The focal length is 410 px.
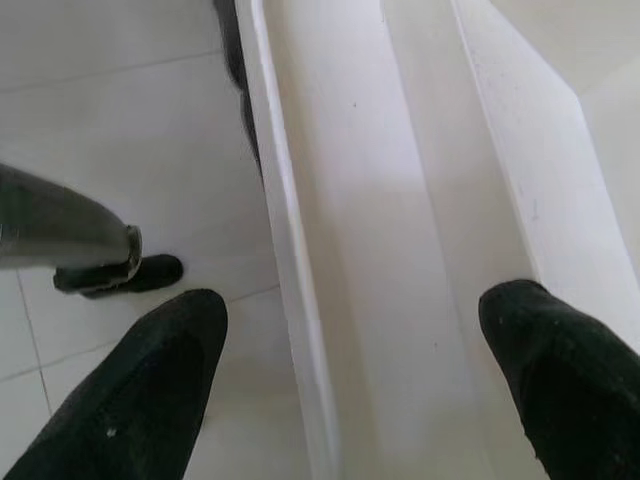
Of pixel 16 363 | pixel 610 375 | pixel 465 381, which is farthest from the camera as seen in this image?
pixel 16 363

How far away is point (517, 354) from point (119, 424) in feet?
0.24

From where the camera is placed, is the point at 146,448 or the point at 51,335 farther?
the point at 51,335

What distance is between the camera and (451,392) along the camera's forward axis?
0.14 metres

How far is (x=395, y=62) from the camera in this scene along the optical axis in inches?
7.43

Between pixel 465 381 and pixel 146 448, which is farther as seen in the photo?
pixel 465 381

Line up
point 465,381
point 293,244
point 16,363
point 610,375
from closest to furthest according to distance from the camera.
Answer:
point 610,375 → point 293,244 → point 465,381 → point 16,363

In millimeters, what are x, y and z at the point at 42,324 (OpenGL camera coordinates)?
(-459, -147, -667)

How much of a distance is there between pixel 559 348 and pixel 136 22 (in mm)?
1032

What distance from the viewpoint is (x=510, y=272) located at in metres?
0.14

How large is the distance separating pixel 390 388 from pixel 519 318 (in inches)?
2.92

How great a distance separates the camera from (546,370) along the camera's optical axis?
2.89 inches

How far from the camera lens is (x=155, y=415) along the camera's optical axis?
0.07 metres

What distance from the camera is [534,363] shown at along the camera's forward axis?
77 millimetres

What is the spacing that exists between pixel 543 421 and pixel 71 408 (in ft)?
0.26

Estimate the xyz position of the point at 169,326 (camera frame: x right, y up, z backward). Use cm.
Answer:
(-2.8, -1.7, -7.6)

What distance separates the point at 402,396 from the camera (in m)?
0.14

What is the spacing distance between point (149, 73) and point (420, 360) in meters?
0.91

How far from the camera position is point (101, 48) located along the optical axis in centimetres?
86.2

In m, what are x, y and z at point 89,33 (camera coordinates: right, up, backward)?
(-0.494, 0.432, -0.864)

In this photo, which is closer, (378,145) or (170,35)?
(378,145)

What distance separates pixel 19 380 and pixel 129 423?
0.77 meters

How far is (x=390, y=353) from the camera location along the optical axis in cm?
15.0
